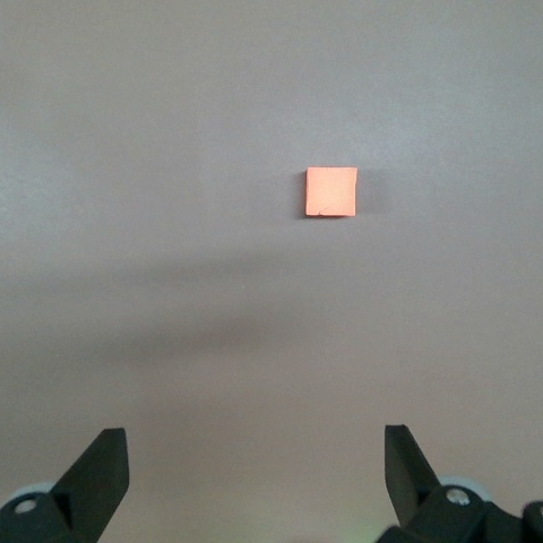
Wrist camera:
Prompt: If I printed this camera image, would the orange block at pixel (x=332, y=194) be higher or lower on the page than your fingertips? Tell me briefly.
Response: In the camera image, the orange block at pixel (x=332, y=194) appears higher than the fingertips.

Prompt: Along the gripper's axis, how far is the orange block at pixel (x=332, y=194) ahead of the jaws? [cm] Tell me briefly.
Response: 42.4 centimetres from the fingertips.

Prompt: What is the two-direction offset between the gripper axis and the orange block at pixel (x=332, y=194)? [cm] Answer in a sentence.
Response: You'd move 7.5 centimetres right and 11.5 centimetres up.

